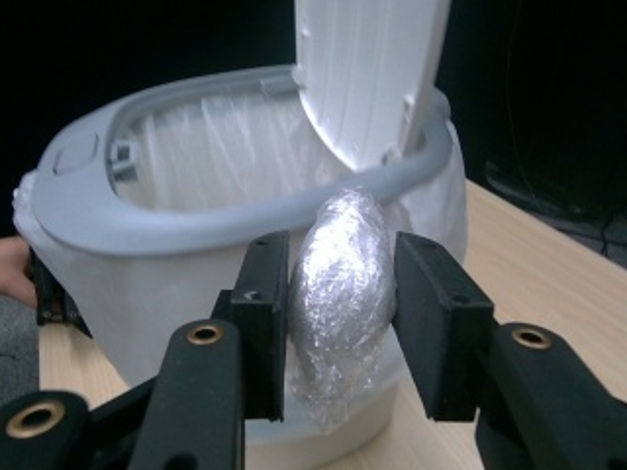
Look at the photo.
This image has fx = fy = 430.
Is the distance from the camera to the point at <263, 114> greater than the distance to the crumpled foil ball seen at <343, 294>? yes
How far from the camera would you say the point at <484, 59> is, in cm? about 150 cm
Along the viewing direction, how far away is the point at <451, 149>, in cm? about 20 cm
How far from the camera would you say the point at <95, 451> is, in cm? about 6 cm
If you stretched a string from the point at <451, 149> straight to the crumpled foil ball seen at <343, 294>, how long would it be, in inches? about 6 in
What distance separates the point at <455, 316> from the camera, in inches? about 3 in
